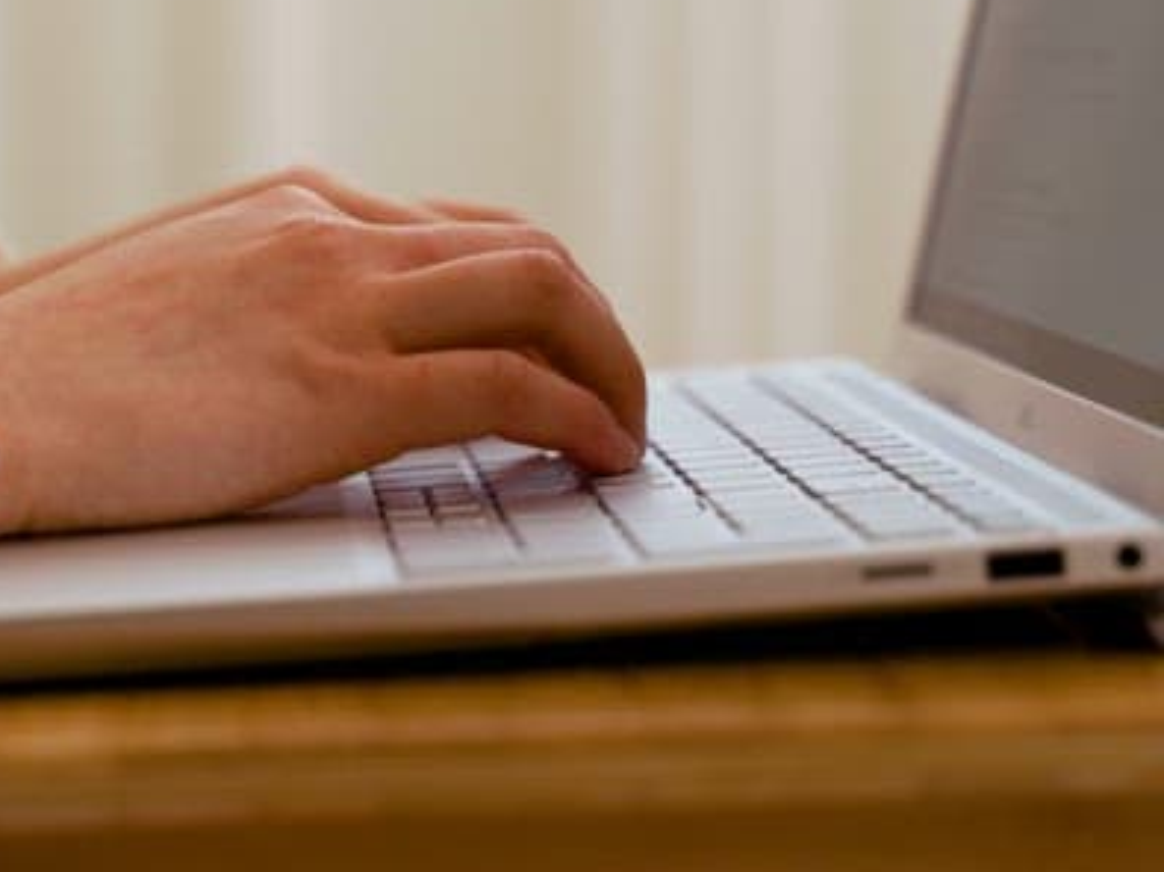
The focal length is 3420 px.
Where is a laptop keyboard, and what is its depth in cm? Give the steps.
Position in the image: (688, 487)
Opposite edges: (381, 505), (1029, 511)
Span in pixels = sqrt((1029 - 381)^2 + (511 - 505)^2) = 648 px
True span ≈ 10.8 cm
Depth = focal length * true span / span in pixels = 3420 * 10.8 / 648 = 57.0 cm
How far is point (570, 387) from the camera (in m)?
0.59
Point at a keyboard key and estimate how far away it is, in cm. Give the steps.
Position in the image: (452, 546)
Opposite edges: (396, 546), (514, 546)
Span in pixels = 514 - 396 = 118 px
True span ≈ 1.8 cm
Depth = focal length * true span / span in pixels = 3420 * 1.8 / 118 = 52.2 cm
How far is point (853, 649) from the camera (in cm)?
50.8
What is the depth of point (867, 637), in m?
0.51
